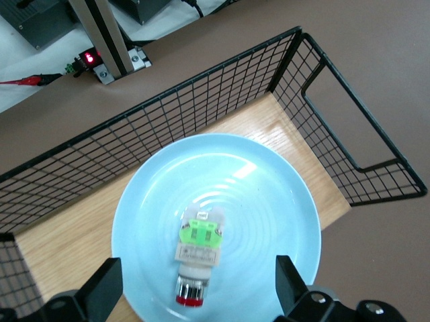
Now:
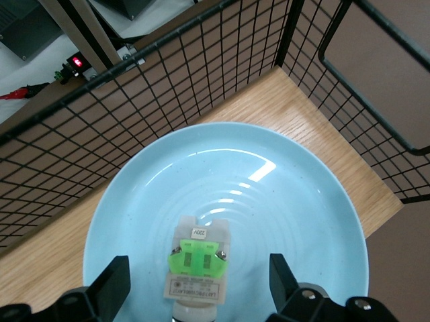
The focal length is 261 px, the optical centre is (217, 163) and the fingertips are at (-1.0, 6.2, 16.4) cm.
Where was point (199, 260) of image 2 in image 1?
[202, 234]
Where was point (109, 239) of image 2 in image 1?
[130, 218]
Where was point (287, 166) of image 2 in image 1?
[270, 171]
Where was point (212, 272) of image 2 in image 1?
[211, 244]
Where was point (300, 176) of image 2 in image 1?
[279, 180]
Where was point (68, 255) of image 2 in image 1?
[94, 226]
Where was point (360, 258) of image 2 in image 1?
[316, 244]
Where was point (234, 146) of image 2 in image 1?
[231, 152]
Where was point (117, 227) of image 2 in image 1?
[137, 207]
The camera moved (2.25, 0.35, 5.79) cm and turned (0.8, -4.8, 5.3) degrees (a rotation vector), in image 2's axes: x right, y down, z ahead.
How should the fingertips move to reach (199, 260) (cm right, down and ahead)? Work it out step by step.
Match in image 1: (202, 234)
Lens distortion: small
Corrected for the turn = (202, 234) rotated by (-0.8, 4.8, -5.3) degrees = (231, 238)
Disparity in x = 231 - 199 = 32 px
Pixels from centre = 231 - 217 = 14 px
Depth = (focal length × move right - pixels from centre × move ahead) / disparity = (261 × 2.25 - 14 × 5.79) / 32 = (587.25 - 81.06) / 32 = 506.19 / 32 = 15.8 cm
Right of the camera = (x - centre x) × depth / focal length = (199 - 217) × 15.8 / 261 = -1.1 cm
Down from the camera = (y - centre y) × depth / focal length = (260 - 163) × 15.8 / 261 = 5.9 cm
From the fingertips = (right, down, depth) - fingertips = (-1.1, 5.9, 15.8) - (-1.0, 6.2, 16.4) = (-0.1, -0.3, -0.6) cm
Between the fingers? yes
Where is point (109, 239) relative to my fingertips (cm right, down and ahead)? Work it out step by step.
Match in image 1: (130, 218)
Lens distortion: small
Corrected for the turn = (130, 218) rotated by (-0.8, 4.8, -5.3) degrees = (159, 227)
Disparity in x = 159 - 109 = 50 px
Pixels from centre = 159 - 217 = -58 px
Depth = (focal length × move right - pixels from centre × move ahead) / disparity = (261 × 2.25 - (-58) × 5.79) / 50 = (587.25 - (-335.82)) / 50 = 923.07 / 50 = 18.5 cm
Right of the camera = (x - centre x) × depth / focal length = (109 - 217) × 18.5 / 261 = -7.7 cm
Down from the camera = (y - centre y) × depth / focal length = (239 - 163) × 18.5 / 261 = 5.4 cm
From the fingertips = (right, down, depth) - fingertips = (-7.7, 5.4, 18.5) - (-1.0, 6.2, 16.4) = (-6.7, -0.8, 2.1) cm
Between the fingers? no
